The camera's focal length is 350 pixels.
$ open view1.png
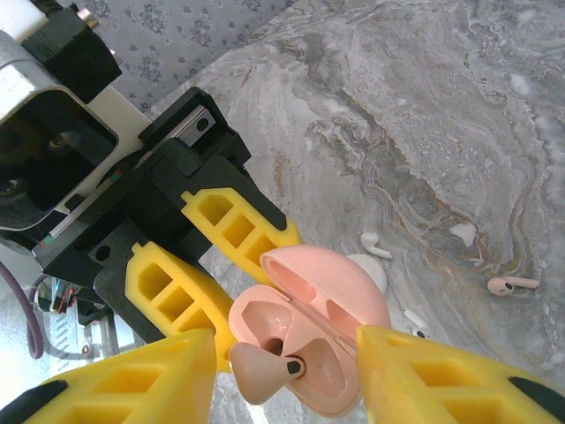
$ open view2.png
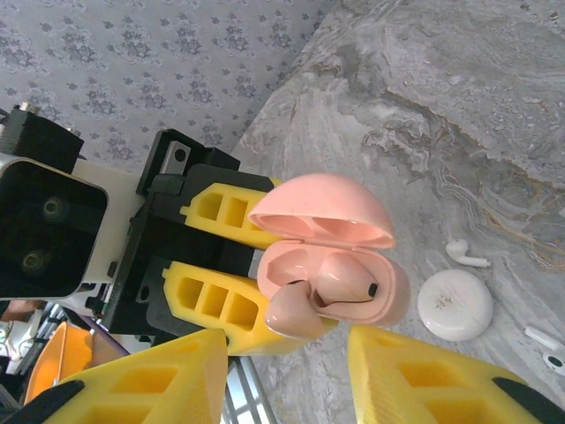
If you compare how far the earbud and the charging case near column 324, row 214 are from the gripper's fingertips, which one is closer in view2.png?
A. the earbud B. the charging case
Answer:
B. the charging case
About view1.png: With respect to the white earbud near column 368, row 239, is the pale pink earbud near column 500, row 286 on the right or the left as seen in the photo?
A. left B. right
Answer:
B. right
